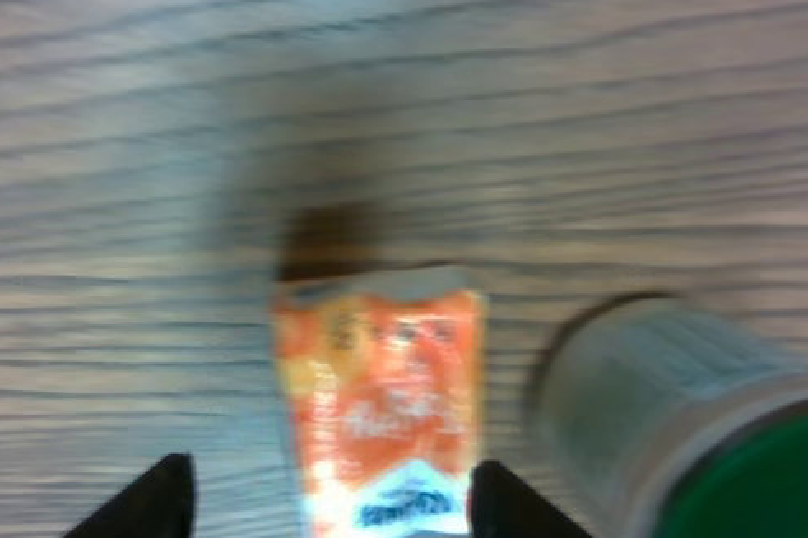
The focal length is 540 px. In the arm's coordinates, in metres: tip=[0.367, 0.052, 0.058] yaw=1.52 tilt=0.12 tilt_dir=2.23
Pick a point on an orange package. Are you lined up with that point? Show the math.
Orange package: at (380, 329)
Spot straight below the gripper: (322, 396)
Offset right in the picture: about 0.013 m
Offset up in the picture: about 0.016 m
Picture right, in the arm's axes = (cos(yaw), sin(yaw)) = (cos(1.52), sin(1.52)) = (0.051, 0.999)
Picture up, in the arm's axes = (-sin(yaw), cos(yaw)) = (-0.999, 0.051)
Move = offset right * picture right + offset up * picture up = 0.013 * (0.051, 0.999) + 0.016 * (-0.999, 0.051) = (-0.015, 0.014) m
New position = tip + move = (0.367, 0.052) + (-0.015, 0.014) = (0.352, 0.066) m
Distance to move = sqrt((-0.015)^2 + 0.014^2) = 0.021 m
Lined up (within 0.02 m)? 0.021 >= 0.02, so no
